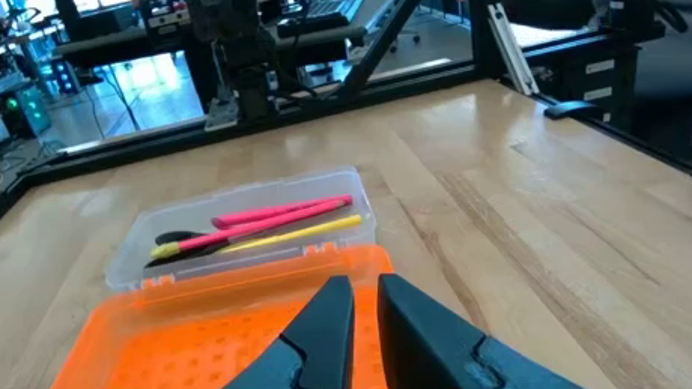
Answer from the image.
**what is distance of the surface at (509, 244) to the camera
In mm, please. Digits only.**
394

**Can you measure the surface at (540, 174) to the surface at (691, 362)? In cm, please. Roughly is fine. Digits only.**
24

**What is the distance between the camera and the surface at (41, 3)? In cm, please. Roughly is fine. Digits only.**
407

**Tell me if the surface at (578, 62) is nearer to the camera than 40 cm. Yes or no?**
No.

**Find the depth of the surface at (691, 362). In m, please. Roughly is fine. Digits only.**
0.27

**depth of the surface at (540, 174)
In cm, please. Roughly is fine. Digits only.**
48

